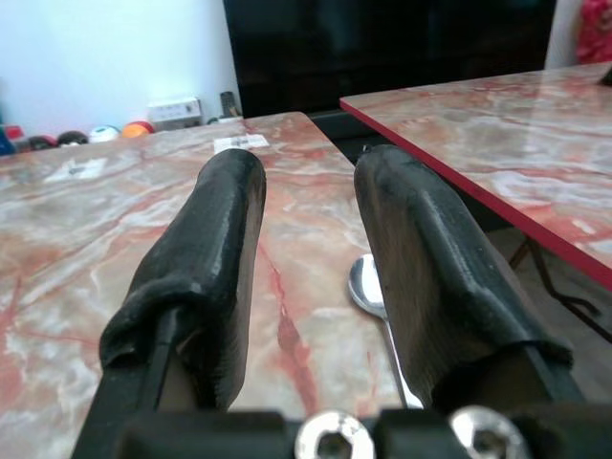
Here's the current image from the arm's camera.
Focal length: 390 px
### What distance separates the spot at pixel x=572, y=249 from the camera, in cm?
~30.8 cm

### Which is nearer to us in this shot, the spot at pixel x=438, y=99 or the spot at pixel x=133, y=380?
The spot at pixel x=133, y=380

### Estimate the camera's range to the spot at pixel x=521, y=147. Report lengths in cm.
~50.0 cm

